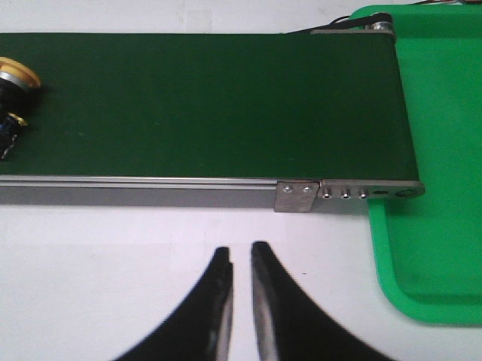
the green tray @ (427, 236) approach-axis distance ahead of gripper: 0.20 metres
L/R of the green tray @ (427, 236) w.r.t. gripper: Right
